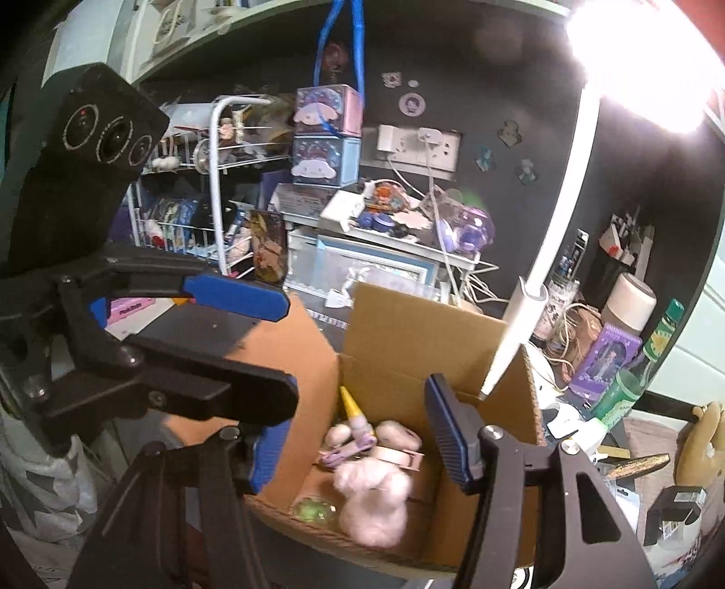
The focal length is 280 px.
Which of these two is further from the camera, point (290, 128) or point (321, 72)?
point (290, 128)

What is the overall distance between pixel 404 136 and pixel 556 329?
0.46m

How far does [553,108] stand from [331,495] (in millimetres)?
665

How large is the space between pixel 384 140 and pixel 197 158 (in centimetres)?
33.7

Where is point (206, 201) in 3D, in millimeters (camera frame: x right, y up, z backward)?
(-282, 191, -424)

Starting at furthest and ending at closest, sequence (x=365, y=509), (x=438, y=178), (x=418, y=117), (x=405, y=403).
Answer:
(x=438, y=178) → (x=418, y=117) → (x=405, y=403) → (x=365, y=509)

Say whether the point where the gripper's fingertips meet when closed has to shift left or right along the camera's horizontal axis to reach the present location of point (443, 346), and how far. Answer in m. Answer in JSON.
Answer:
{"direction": "right", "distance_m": 0.066}

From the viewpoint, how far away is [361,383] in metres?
0.26

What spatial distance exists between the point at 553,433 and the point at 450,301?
254 millimetres

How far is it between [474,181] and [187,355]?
530mm

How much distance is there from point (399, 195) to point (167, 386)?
1.436ft

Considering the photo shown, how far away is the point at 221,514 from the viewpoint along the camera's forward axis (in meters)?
0.04

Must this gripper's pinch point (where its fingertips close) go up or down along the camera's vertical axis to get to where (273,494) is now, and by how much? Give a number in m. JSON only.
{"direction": "down", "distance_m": 0.112}

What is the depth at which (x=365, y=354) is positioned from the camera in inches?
9.57

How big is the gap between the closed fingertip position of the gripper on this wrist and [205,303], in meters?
0.09

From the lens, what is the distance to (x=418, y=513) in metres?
0.21

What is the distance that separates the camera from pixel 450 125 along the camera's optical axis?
41.5cm

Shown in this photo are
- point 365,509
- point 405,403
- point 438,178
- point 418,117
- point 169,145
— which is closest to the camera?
point 365,509

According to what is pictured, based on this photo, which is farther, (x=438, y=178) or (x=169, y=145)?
(x=438, y=178)

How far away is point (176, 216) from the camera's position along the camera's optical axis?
47.6cm

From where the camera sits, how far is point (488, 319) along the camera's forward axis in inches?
8.04

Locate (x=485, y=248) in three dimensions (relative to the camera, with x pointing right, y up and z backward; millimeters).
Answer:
(246, 113, -504)

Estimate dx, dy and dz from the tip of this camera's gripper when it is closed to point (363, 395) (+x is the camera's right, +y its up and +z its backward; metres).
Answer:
(0.001, -0.051, -0.134)

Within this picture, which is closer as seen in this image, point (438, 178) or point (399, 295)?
point (399, 295)

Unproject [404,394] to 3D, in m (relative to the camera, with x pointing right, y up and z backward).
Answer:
(0.040, -0.081, -0.245)

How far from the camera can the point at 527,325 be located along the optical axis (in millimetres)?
370

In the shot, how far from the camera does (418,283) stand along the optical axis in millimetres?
381
